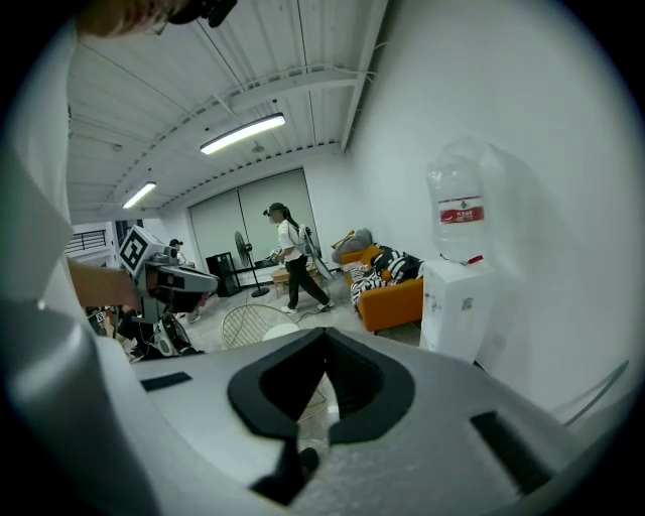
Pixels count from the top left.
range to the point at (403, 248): 1.7 m.
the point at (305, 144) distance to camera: 3.0 m.
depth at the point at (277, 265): 3.9 m.
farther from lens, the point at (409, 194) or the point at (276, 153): The point at (276, 153).
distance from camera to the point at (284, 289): 3.3 m.
